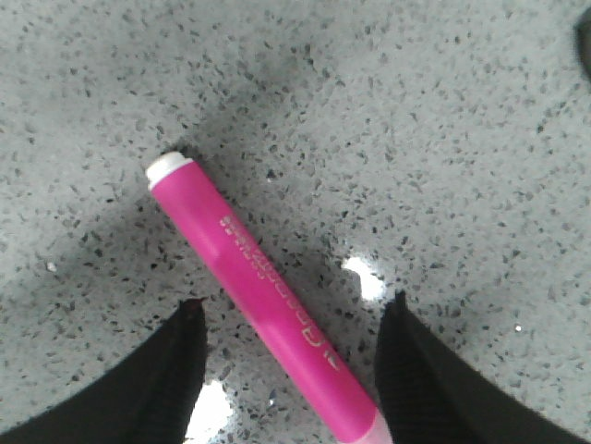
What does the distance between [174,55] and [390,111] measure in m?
0.070

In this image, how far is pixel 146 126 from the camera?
140 mm

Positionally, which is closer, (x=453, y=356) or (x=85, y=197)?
(x=453, y=356)

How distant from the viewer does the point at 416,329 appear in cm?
9.8

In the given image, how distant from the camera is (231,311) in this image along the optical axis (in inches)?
5.57

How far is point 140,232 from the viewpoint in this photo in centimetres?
13.9

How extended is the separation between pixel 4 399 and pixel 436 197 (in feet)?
0.472

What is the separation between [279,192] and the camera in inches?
5.63

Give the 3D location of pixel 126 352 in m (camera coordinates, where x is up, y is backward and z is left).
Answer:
(-0.045, -0.138, 0.051)

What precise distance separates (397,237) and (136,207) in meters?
0.082

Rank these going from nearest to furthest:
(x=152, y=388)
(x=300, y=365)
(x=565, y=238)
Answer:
1. (x=152, y=388)
2. (x=300, y=365)
3. (x=565, y=238)

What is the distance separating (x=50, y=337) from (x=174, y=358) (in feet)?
0.240

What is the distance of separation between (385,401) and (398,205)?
0.060 metres

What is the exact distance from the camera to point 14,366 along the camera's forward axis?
5.31 inches

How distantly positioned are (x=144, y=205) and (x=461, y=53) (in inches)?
4.40

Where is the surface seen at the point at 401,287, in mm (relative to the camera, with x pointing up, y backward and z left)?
(-27, -145, -33)

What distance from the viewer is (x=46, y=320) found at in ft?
0.446

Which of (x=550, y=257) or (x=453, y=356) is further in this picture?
(x=550, y=257)

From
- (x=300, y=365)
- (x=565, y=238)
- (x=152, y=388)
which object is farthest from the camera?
(x=565, y=238)

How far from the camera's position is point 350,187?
145 mm

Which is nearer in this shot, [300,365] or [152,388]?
[152,388]

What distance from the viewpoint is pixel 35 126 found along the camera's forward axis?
0.137m

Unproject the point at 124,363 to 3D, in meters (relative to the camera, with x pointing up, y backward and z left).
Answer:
(-0.028, -0.082, 0.031)
